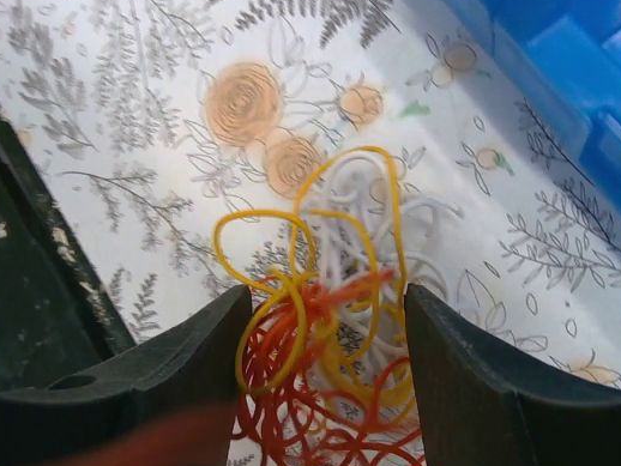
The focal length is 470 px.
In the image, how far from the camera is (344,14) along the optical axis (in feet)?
0.673

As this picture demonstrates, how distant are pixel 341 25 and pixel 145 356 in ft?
0.552

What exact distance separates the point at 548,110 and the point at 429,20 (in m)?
0.075

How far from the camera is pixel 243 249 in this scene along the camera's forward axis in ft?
0.704

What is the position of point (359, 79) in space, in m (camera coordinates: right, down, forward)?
(0.021, -0.065, 0.201)

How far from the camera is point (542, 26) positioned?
4.79 inches

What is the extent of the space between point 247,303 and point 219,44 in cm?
14.0

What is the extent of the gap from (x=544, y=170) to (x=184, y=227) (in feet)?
0.522

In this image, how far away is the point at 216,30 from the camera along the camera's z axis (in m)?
0.229

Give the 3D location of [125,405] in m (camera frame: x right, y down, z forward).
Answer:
(-0.025, 0.023, 0.063)

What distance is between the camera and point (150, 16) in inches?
9.60

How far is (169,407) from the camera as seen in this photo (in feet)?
0.257

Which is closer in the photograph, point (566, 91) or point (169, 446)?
point (169, 446)

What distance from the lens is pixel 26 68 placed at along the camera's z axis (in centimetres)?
27.3

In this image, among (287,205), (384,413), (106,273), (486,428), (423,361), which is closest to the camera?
(486,428)

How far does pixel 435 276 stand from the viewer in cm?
18.3

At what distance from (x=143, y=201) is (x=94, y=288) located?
5.6 centimetres

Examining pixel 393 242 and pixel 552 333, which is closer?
pixel 552 333

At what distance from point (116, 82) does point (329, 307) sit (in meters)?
0.164

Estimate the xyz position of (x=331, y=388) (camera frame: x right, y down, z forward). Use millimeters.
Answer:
(9, 63, 190)

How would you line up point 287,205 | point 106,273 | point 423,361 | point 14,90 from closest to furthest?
point 423,361
point 287,205
point 106,273
point 14,90

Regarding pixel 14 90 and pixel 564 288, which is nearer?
pixel 564 288

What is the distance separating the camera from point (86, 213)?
9.80 inches
